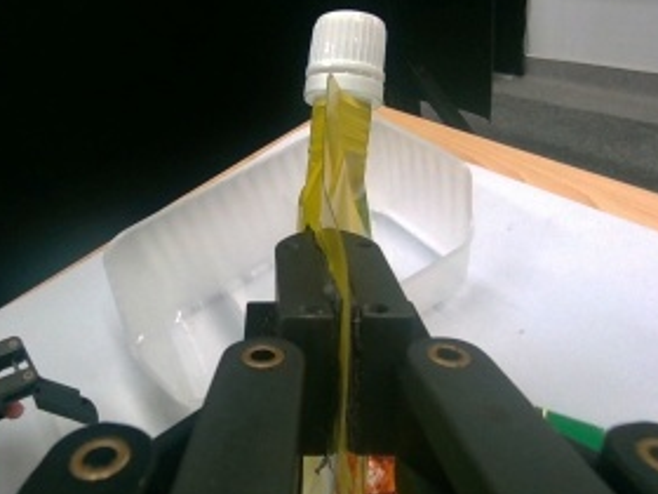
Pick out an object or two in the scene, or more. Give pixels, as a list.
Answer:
- pouch [334, 163]

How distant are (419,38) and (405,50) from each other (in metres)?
0.048

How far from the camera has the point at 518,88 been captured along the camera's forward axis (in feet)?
6.085

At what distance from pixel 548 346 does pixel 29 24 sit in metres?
1.157

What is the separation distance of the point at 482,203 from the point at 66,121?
1064mm

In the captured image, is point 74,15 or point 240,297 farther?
point 74,15

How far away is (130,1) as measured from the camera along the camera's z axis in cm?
112.2

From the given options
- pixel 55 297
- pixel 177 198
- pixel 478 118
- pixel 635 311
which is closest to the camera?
pixel 635 311

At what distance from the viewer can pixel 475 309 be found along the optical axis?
0.363 m

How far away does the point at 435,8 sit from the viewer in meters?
1.366

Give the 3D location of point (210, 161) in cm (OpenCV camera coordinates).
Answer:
(-35.0, -25.2, 147.3)

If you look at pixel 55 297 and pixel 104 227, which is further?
pixel 104 227

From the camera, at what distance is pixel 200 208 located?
0.386 meters

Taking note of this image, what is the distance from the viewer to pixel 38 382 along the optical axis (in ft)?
0.914

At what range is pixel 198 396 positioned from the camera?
354 millimetres

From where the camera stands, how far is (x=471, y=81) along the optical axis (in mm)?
1445

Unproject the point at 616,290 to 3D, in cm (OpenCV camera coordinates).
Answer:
(18.6, 2.8, 35.2)

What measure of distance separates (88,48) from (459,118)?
101.6cm
